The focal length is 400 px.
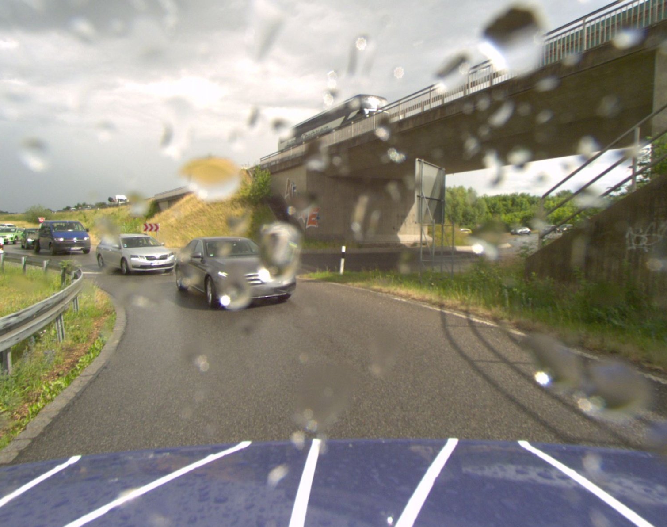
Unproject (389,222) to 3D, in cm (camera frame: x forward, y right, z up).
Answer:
(3219, 435, 338)

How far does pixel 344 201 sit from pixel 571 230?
71.9 ft

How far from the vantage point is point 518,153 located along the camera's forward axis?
2012cm

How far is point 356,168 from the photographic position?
2543cm

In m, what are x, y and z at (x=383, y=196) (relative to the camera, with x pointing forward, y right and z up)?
(31.72, 3.84, 5.35)

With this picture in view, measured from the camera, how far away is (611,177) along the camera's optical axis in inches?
286

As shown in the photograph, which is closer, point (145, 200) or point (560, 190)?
point (560, 190)

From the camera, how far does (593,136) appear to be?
1618 cm

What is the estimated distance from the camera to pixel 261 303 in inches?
321

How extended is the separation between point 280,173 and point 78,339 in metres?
27.5

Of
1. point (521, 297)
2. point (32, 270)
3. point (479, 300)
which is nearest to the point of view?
point (521, 297)

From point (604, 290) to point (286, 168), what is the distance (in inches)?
1031

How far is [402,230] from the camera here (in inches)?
1294

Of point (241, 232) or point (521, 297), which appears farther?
point (241, 232)

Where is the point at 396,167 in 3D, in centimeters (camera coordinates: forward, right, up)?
(2418, 376, 586)

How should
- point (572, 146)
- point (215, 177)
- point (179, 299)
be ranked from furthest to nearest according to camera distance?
point (215, 177), point (572, 146), point (179, 299)

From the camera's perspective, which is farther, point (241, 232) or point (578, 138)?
point (241, 232)

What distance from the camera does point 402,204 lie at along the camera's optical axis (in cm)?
3266

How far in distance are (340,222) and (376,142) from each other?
1018 cm

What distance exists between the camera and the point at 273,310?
28.3ft

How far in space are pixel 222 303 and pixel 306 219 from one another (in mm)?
21299

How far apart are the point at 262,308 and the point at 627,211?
6.85m

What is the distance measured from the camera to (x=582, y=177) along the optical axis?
788 centimetres
